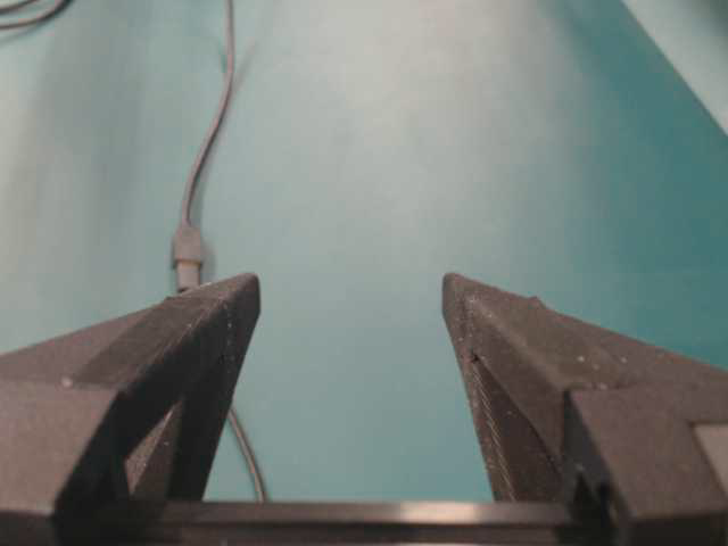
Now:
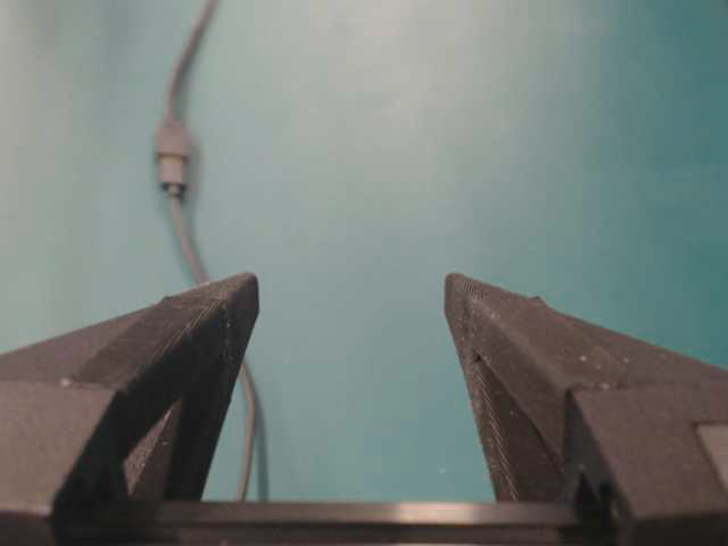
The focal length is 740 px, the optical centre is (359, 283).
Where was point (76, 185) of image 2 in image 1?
[98, 292]
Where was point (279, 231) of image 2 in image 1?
[289, 333]
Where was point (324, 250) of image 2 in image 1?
[332, 351]
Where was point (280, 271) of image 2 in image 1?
[290, 372]
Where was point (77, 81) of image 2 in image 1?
[98, 191]
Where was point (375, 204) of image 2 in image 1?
[379, 305]
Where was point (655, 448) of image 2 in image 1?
on the gripper
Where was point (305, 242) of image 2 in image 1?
[313, 343]
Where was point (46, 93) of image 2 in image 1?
[69, 204]
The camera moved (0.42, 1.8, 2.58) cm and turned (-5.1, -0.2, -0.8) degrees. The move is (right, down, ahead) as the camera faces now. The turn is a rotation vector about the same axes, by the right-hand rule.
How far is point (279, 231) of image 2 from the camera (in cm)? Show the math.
Same point in image 1: (289, 333)
Lens distortion: small
Without the rotation = (289, 333) rotated by (5.1, 0.2, 0.8) degrees = (292, 266)
Shift in y = 266 - 231 = 35 px
Pixels from centre = 266 - 283 = -17 px
Depth = (focal length * move down - pixels from centre * move ahead) / shift = (740 * 1.8 - (-17) * 2.58) / 35 = (1332 - (-43.86)) / 35 = 1375.86 / 35 = 39.3 cm
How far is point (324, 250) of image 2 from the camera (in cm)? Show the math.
Same point in image 1: (332, 351)
Lens distortion: small
Without the rotation = (332, 351) rotated by (5.1, 0.2, 0.8) degrees = (334, 285)
Shift in y = 285 - 250 = 35 px
Pixels from centre = 285 - 283 = 2 px
Depth = (focal length * move down - pixels from centre * move ahead) / shift = (740 * 1.8 - 2 * 2.58) / 35 = (1332 - 5.16) / 35 = 1326.84 / 35 = 37.9 cm
